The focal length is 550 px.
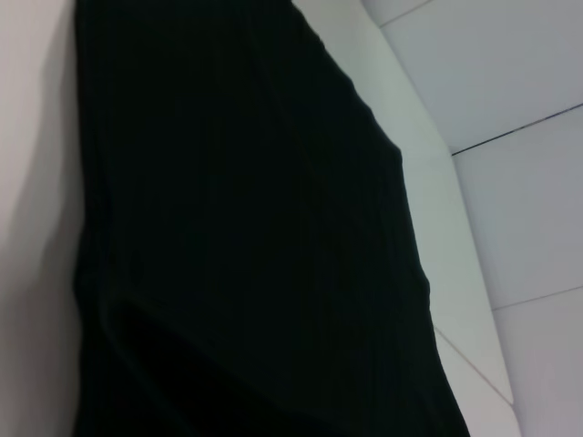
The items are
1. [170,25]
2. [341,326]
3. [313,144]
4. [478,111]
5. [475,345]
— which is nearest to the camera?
[170,25]

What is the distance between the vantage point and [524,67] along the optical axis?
1.051 m

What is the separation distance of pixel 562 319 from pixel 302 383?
758mm

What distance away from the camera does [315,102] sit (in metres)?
0.542

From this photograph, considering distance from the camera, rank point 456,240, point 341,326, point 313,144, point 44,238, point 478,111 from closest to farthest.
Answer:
1. point 44,238
2. point 341,326
3. point 313,144
4. point 456,240
5. point 478,111

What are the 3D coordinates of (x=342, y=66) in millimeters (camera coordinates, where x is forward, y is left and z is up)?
(691, -71, 193)

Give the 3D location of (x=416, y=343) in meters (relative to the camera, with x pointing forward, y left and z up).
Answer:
(0.563, -0.133, -0.123)

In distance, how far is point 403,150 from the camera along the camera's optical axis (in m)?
0.825

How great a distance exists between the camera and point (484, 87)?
1087 mm

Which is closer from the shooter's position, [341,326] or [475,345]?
[341,326]

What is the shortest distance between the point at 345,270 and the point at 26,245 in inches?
11.84

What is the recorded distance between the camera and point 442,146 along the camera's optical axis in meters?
1.155

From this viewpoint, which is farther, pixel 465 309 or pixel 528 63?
pixel 528 63

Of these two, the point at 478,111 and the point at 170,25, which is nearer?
the point at 170,25

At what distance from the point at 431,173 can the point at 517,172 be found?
0.277 m

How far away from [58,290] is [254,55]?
0.289 meters

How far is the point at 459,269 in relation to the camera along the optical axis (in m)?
0.897

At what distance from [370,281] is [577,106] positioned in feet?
2.748

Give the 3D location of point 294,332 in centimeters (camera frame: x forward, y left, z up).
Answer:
(36.2, -0.6, -7.2)

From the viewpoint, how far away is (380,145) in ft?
2.282

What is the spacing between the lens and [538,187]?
109.0 centimetres

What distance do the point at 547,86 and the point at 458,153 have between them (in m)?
0.221

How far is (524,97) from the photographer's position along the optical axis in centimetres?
110.8
